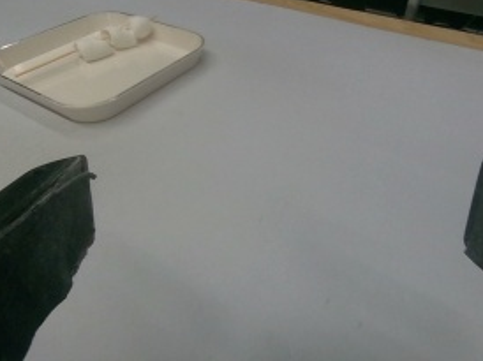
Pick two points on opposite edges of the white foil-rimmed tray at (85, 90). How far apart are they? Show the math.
True size ≈ 15.7 cm
Edges: (22, 94), (190, 32)
Size in the image = √((190 - 22)² + (94 - 32)²) = 179 px
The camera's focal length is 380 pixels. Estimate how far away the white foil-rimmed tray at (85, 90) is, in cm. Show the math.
Distance = focal length · true size / size in the image = 380 · 15.7 / 179 = 33.3 cm
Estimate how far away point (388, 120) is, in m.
0.280
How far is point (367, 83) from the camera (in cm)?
32.2
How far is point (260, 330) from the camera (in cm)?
16.4
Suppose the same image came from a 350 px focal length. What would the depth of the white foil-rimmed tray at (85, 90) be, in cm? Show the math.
Distance = focal length · true size / size in the image = 350 · 15.7 / 179 = 30.7 cm
